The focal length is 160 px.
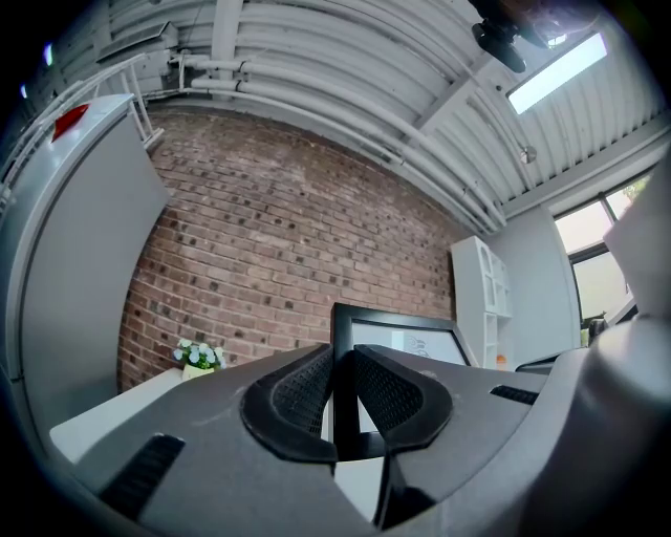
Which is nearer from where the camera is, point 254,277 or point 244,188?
point 254,277

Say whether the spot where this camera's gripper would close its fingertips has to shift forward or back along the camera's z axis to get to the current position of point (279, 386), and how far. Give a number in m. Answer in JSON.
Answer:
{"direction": "back", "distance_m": 0.055}

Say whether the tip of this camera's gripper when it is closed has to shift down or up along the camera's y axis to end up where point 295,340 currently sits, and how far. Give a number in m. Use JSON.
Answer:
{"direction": "down", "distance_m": 0.285}

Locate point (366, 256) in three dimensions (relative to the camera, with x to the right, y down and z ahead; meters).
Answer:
(0.172, -0.072, 0.966)

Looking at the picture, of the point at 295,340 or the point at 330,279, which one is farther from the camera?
the point at 330,279

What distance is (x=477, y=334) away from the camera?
91.0cm

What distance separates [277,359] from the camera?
77mm

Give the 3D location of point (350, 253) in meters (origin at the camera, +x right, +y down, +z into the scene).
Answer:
(0.072, -0.087, 0.929)

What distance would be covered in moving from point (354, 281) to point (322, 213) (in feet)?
1.47

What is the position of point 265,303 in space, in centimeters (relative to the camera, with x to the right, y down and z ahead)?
(-33.3, 16.4, 68.3)

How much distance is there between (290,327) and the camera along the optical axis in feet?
2.29

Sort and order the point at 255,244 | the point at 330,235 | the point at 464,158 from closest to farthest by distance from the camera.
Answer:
the point at 255,244 < the point at 330,235 < the point at 464,158

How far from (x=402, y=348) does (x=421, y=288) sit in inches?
44.36

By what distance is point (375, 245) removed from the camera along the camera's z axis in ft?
3.34

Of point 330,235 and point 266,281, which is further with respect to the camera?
point 330,235

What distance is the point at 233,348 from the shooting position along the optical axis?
1.885 feet

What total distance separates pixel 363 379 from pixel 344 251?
0.84 m

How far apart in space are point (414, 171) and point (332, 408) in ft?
5.54

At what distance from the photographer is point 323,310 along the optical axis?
781mm

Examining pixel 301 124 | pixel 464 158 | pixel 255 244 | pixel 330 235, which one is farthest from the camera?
pixel 464 158

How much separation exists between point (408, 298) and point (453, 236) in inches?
42.27

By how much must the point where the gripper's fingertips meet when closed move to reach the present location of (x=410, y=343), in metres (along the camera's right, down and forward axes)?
(0.056, 0.013, 0.016)

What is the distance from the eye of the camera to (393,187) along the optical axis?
127.8 cm

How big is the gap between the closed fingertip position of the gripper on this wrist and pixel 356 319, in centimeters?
2.2

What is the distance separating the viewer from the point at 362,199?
1078 millimetres

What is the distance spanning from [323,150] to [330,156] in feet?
0.27

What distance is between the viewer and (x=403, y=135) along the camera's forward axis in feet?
3.40
